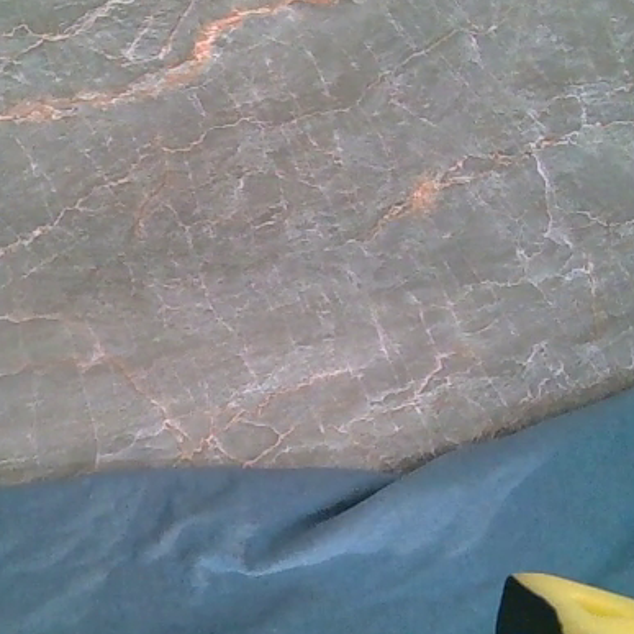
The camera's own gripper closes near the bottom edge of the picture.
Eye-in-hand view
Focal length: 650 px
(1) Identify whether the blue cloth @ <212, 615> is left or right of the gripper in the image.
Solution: left
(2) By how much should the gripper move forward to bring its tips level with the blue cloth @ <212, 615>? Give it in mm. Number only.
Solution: 105
